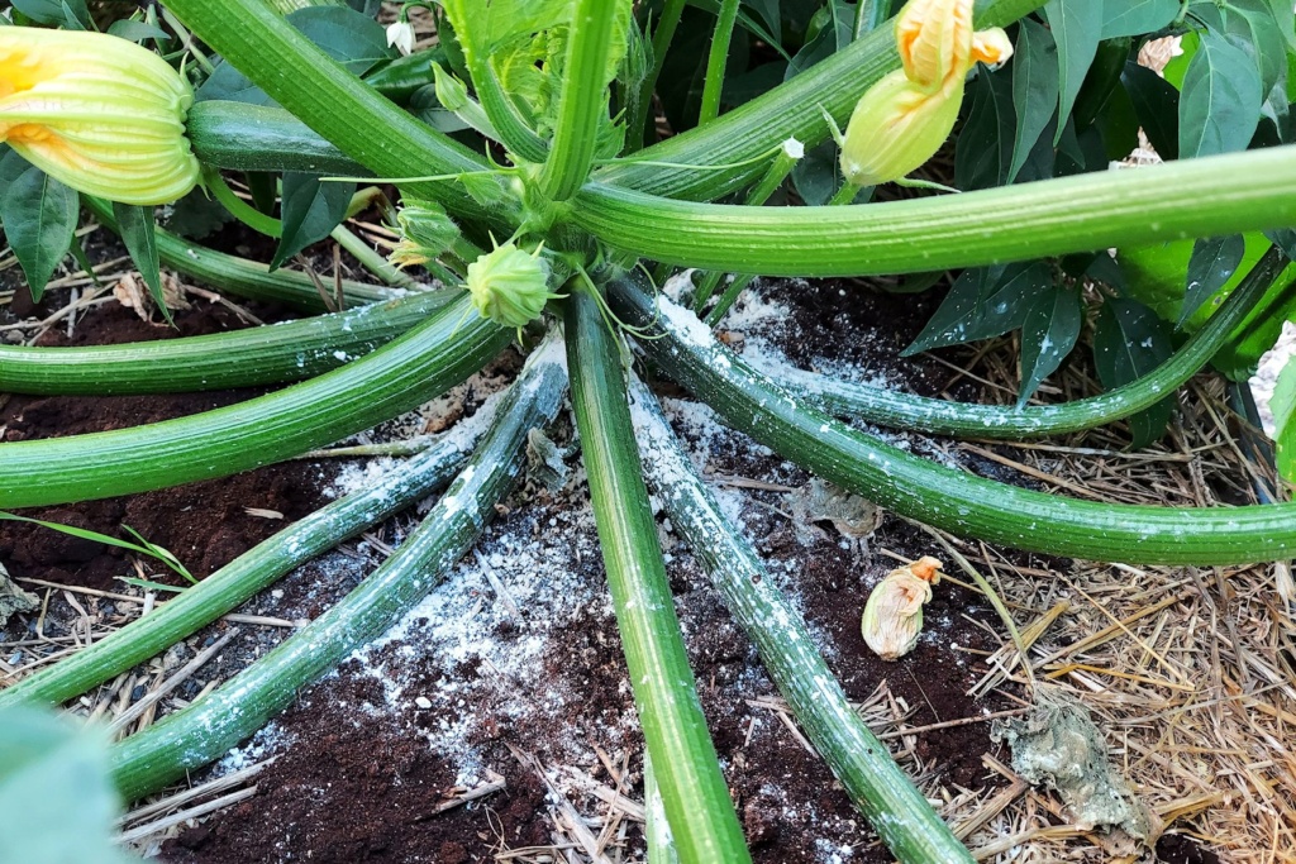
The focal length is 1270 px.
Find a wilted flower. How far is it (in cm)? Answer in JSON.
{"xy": [899, 607], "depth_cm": 77.0}
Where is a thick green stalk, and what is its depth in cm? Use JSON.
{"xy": [357, 607], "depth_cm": 75.2}
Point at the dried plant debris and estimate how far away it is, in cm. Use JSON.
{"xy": [1075, 765], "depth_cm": 72.4}
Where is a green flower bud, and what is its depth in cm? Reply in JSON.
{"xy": [509, 285], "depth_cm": 62.0}
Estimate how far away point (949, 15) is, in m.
0.563
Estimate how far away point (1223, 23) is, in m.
0.719
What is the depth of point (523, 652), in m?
0.779
